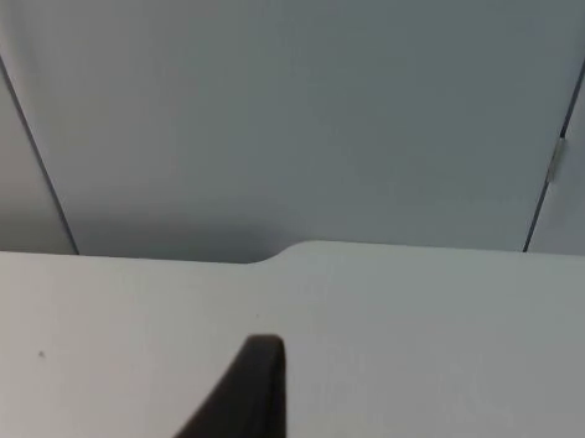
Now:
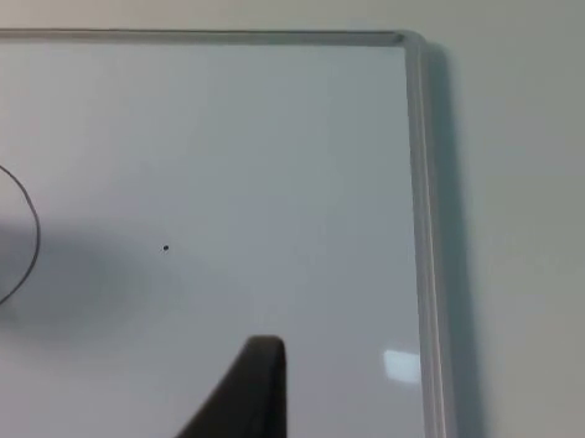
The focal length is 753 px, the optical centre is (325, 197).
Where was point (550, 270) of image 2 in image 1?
out of view
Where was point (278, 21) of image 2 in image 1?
out of view
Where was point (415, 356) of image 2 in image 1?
out of view
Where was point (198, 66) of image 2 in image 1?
out of view
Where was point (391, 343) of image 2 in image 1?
out of view
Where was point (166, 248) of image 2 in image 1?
out of view
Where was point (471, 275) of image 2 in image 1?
out of view
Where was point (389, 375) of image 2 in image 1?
out of view
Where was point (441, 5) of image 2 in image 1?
[468, 433]
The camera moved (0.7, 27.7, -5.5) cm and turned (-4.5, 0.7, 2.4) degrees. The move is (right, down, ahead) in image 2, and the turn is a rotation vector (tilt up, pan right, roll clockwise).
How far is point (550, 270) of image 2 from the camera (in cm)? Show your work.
Same point in image 1: out of view, so can't triangulate
Depth: about 44.0 cm
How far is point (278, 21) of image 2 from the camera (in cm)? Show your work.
Same point in image 1: out of view, so can't triangulate
Depth: about 60.1 cm
